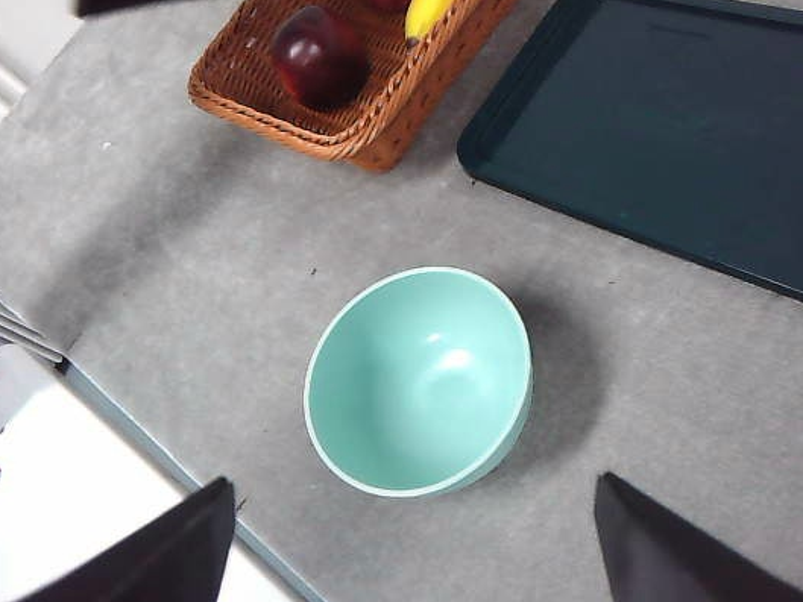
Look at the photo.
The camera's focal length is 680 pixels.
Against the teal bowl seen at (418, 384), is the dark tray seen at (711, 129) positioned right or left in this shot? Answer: Right
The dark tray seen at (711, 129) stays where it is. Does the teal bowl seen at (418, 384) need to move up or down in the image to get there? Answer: Up
